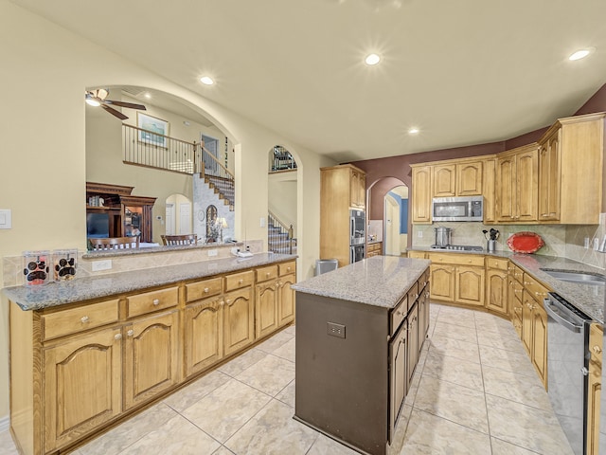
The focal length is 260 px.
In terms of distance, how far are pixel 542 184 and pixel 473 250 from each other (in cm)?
131

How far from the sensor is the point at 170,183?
309 inches

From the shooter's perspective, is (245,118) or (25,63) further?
(245,118)

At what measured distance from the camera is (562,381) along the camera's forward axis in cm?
163

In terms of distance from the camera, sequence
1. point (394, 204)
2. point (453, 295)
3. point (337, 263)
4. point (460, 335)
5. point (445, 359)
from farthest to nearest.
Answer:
1. point (394, 204)
2. point (337, 263)
3. point (453, 295)
4. point (460, 335)
5. point (445, 359)

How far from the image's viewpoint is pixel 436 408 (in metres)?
1.92

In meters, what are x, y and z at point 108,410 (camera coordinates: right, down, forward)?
(-1.23, 1.16, 1.63)

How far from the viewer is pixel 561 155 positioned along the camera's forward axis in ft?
8.91

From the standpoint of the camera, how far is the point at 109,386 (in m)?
1.62

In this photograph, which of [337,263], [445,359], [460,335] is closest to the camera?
[445,359]

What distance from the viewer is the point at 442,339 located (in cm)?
303

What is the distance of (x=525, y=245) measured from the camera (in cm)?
373

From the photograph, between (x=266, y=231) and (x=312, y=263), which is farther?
(x=312, y=263)

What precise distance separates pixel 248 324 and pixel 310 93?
2.55 metres

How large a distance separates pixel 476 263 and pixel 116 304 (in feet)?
14.7

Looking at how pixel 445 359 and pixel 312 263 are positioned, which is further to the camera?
pixel 312 263

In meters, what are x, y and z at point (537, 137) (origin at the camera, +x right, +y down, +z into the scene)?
(3.48, -1.33, 3.82)

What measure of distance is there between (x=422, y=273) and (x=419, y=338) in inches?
23.8

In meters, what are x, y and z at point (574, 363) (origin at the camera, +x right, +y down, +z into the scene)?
(1.56, 0.78, 1.48)

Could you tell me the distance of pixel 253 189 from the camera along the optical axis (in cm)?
351

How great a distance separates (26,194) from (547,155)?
5.02 metres

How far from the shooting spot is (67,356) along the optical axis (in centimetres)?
144

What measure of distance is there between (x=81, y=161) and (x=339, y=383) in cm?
246
